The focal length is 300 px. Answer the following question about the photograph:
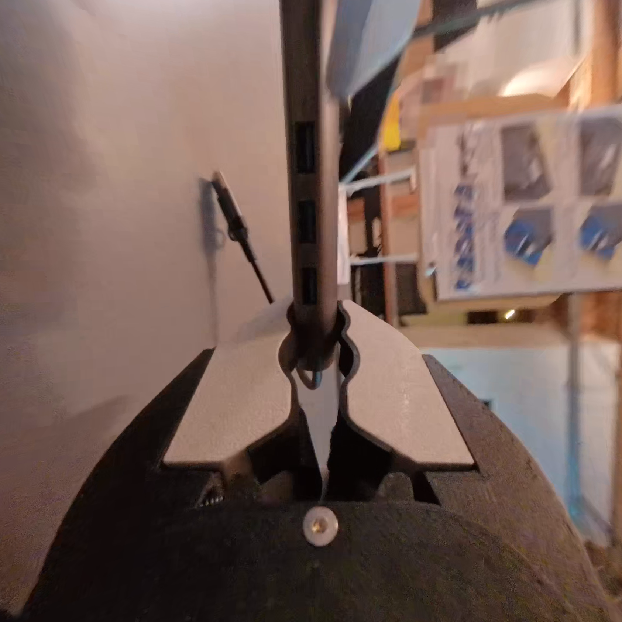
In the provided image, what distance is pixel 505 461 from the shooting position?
6.2cm

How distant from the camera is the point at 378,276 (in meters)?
1.800

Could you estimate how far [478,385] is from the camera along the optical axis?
171.92 inches

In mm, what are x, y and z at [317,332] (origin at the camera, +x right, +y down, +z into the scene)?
(2, 8, 106)

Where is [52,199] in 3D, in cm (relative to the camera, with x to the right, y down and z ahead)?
(-9.4, -4.0, 11.2)

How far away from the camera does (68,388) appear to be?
4.45 inches

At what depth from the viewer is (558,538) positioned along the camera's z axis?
5.0 centimetres

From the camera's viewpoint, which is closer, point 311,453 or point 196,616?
point 196,616

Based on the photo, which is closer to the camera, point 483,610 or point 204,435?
point 483,610

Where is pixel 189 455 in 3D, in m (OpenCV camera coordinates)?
(-0.026, 0.031, 0.064)

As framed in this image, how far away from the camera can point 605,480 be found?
12.698 ft

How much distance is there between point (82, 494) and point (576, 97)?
5.581m

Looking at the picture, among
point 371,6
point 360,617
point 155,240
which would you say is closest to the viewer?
point 360,617

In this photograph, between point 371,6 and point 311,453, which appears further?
point 311,453

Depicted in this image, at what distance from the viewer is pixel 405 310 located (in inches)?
95.73

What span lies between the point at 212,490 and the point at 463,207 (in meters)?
0.531

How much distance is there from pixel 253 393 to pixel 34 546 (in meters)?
0.098

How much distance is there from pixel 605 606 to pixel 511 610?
0.055 feet

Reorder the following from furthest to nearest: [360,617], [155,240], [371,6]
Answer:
1. [155,240]
2. [371,6]
3. [360,617]

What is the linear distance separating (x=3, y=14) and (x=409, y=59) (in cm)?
211.0

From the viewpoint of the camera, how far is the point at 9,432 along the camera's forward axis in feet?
0.315

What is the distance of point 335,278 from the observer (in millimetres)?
103

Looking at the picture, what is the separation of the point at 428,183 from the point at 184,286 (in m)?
0.439
